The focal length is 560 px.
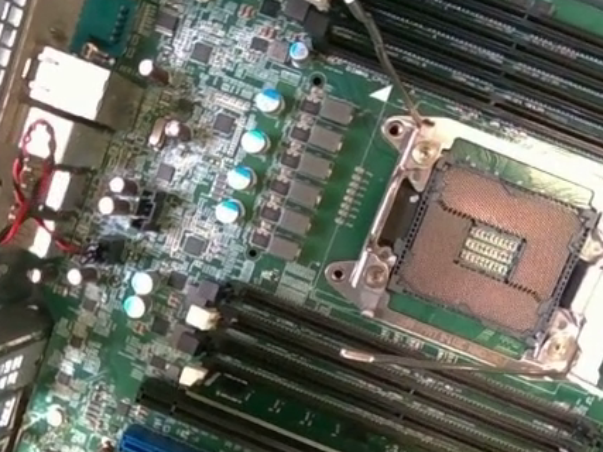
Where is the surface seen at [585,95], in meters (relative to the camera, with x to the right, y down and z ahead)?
(0.099, -0.045, 0.191)

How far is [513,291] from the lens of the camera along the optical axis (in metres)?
0.196

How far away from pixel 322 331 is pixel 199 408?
5.3cm

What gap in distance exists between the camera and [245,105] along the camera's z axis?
20.7 cm

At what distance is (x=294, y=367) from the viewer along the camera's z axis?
203 mm

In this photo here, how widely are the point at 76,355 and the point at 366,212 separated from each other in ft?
0.411

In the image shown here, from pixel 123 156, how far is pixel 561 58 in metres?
0.160

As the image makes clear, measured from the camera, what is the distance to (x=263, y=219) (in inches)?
8.15

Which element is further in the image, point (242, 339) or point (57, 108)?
point (242, 339)

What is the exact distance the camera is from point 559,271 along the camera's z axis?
193 mm

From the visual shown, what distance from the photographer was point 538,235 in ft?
0.638

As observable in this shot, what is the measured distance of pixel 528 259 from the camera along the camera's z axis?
0.640 feet

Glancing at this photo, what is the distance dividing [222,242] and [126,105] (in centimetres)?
5.9

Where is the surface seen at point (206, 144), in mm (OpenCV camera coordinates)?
(-35, -30, 209)

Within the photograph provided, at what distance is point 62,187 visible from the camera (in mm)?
199

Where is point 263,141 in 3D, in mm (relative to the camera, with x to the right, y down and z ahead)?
(-13, -29, 197)

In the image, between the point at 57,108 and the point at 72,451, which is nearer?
the point at 57,108

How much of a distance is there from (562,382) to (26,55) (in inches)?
8.40

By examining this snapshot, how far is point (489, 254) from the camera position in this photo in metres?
0.198

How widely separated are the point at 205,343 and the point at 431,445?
93mm

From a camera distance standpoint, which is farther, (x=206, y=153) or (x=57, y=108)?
(x=206, y=153)
